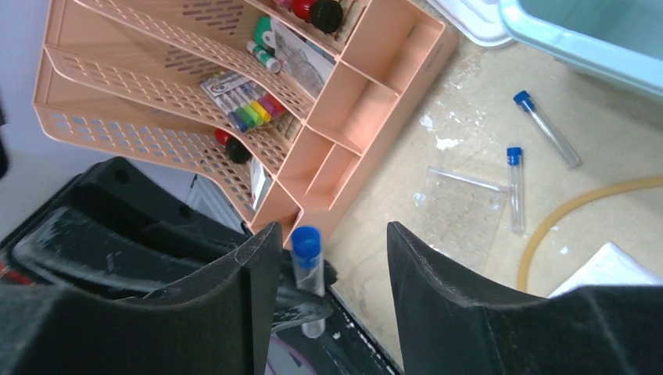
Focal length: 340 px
(1) From the teal bin at 569,33 to the blue cap at 307,249: what is the 3D move in camera-relative left/right, up/down and forward/back?
A) left by 143mm, then up by 114mm, then back by 42mm
B) right by 143mm, then up by 114mm, then back by 42mm
C) left by 143mm, then down by 114mm, then back by 42mm
D) right by 143mm, then down by 114mm, then back by 42mm
Solution: C) left by 143mm, then down by 114mm, then back by 42mm
(2) In the photo, is the organizer at 132,52 right or left of the blue cap at 307,249?
A) right
B) left
Solution: B) left
(3) The direction from the organizer at 132,52 to the blue cap at 307,249 in the image: down or up?
A) up
B) down
Solution: B) down
(4) Measured from the camera, is the organizer at 132,52 farther or closer than the blue cap at 307,249?
A) closer
B) farther
Solution: B) farther
